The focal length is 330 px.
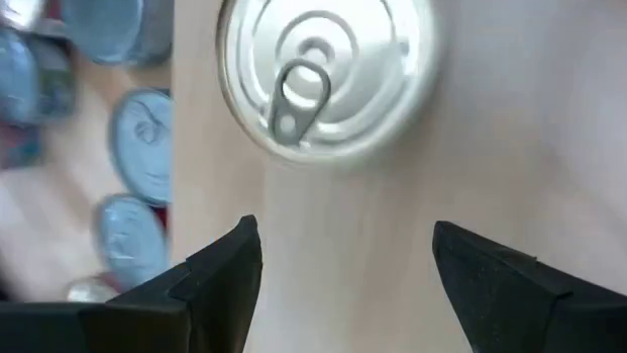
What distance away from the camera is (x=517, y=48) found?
0.13 m

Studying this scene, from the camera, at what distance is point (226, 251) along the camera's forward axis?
0.268 ft

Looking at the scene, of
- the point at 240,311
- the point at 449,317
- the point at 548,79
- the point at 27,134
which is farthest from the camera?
the point at 27,134

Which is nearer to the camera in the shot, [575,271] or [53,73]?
[575,271]

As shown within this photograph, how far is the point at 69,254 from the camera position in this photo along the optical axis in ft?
1.21

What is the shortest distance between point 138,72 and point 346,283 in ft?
0.80

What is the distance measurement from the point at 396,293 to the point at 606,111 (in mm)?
117

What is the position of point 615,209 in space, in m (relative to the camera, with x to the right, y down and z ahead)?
(0.118, 0.013, 0.124)

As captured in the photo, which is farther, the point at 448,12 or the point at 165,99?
the point at 165,99

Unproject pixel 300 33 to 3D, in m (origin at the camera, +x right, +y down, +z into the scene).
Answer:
(-0.006, -0.070, 0.161)

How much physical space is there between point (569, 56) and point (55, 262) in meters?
0.50

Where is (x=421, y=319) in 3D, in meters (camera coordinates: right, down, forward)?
(0.054, 0.071, 0.162)

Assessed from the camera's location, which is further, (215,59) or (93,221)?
(93,221)

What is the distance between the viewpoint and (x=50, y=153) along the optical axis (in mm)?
351

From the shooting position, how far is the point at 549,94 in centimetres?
12.8

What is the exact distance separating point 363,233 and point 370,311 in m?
0.04

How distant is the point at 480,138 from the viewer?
0.14 meters

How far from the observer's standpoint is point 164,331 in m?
0.05

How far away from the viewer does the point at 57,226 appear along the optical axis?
14.53 inches

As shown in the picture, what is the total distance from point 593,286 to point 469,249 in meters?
0.03

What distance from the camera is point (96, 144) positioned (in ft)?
1.04

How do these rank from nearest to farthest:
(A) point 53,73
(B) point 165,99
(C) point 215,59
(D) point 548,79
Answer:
1. (D) point 548,79
2. (C) point 215,59
3. (B) point 165,99
4. (A) point 53,73

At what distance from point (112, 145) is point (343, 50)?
0.20 metres
